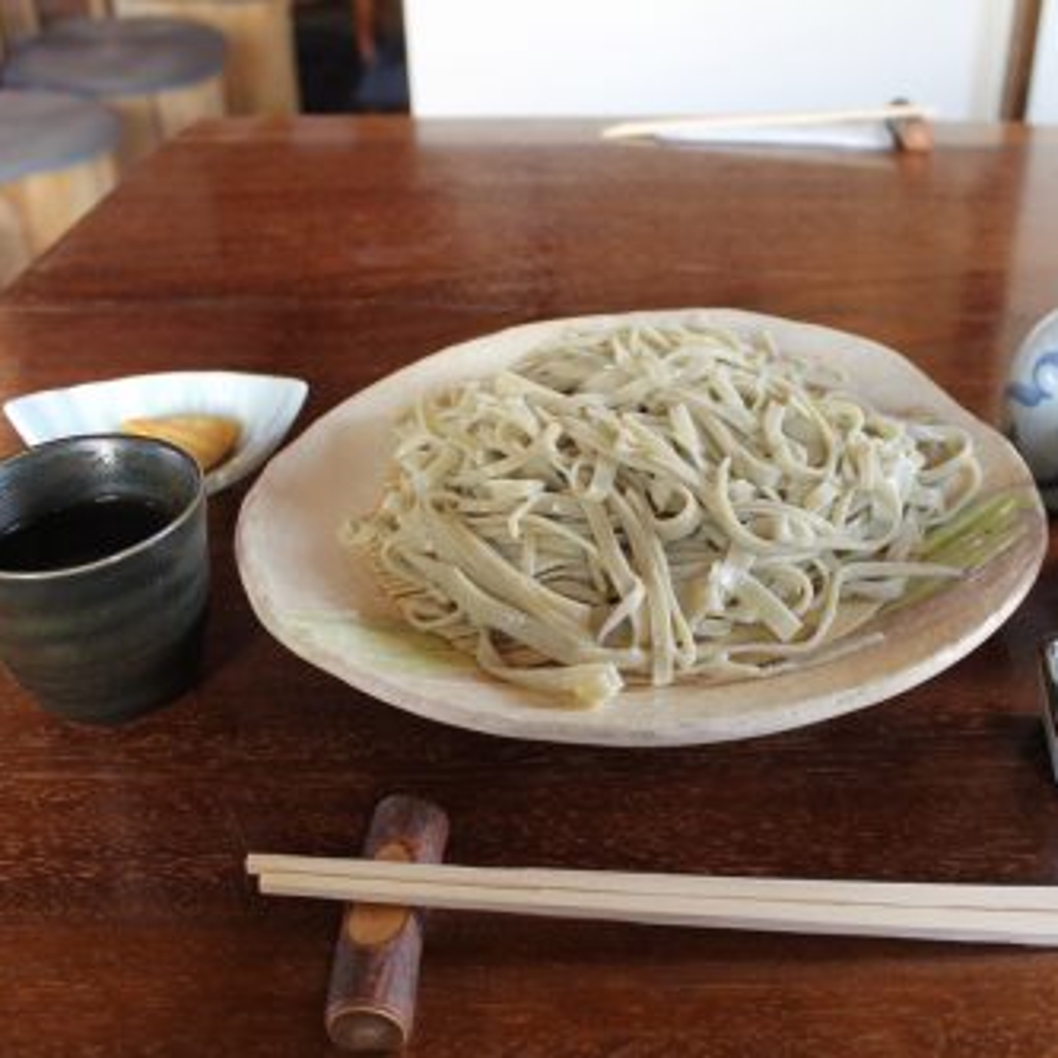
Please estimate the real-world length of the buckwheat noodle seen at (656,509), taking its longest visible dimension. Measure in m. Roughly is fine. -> about 0.19 metres
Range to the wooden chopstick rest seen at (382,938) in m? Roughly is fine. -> about 0.37 metres
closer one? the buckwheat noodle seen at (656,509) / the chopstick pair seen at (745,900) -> the chopstick pair
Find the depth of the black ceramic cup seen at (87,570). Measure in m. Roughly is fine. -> about 0.41 metres
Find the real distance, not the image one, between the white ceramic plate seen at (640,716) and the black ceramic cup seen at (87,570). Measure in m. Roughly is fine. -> about 0.14 metres
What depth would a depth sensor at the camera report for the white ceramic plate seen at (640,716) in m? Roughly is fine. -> about 0.41 metres
